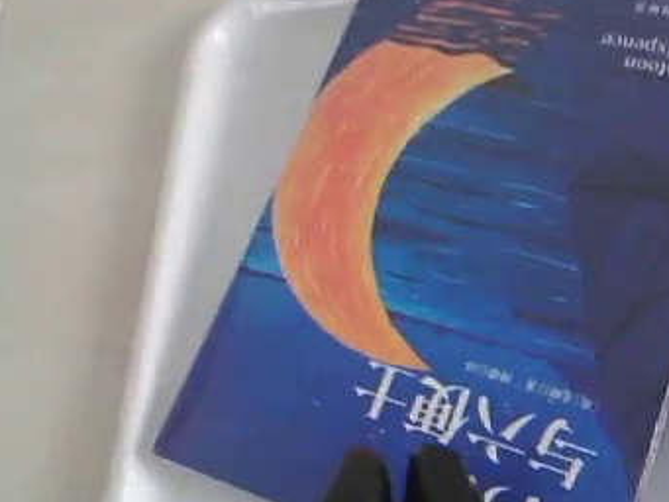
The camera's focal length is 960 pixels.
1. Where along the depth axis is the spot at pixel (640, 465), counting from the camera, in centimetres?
26.1 centimeters
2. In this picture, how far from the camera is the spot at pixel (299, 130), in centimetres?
36.5 centimeters
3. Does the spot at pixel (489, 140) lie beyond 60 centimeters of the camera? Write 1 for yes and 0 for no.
0
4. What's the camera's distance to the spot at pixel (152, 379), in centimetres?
33.1 centimeters
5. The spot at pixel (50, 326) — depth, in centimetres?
36.3 centimeters
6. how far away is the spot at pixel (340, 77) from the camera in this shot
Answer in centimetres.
34.6 centimeters
